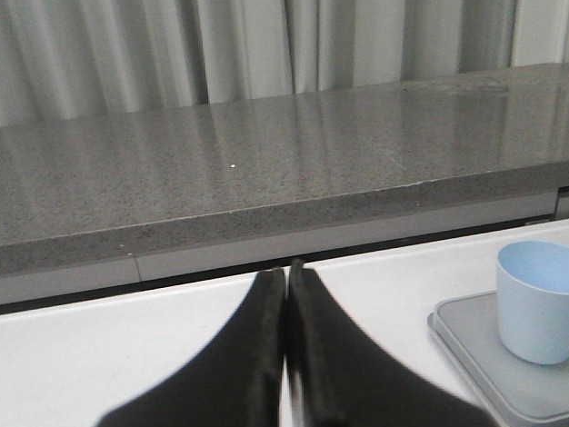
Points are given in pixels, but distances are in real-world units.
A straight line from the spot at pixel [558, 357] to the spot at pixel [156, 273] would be 44 centimetres long.
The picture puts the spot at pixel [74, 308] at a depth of 56 centimetres.
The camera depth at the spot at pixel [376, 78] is 118 centimetres.
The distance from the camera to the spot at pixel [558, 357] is 37 centimetres.
